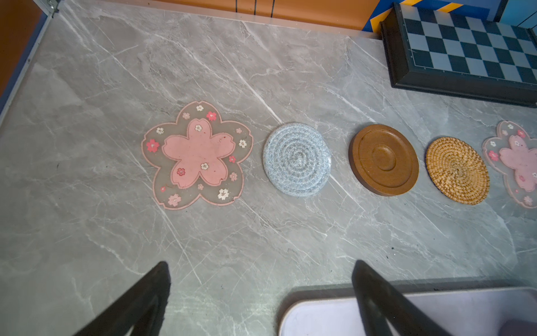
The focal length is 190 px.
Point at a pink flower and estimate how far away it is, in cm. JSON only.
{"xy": [153, 145], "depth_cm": 26.4}
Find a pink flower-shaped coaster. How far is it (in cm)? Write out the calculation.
Location: (196, 148)
Endpoints: (146, 159), (251, 149)
Span in the image = √((251 − 146)² + (159 − 149)²) = 105 px
Real span ≈ 14.6 cm
Depth = focal length × real span / span in the image = 190 × 14.6 / 105 = 26.4 cm
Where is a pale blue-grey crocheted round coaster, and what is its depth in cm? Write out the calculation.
Location: (295, 151)
Endpoints: (296, 122), (296, 196)
Span in the image = 196 − 122 = 74 px
Real span ≈ 10.7 cm
Depth = focal length × real span / span in the image = 190 × 10.7 / 74 = 27.5 cm
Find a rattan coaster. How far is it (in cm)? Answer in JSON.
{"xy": [456, 165], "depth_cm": 31.0}
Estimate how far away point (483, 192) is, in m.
0.30
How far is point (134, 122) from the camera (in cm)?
27.3
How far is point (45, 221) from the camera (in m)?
0.23
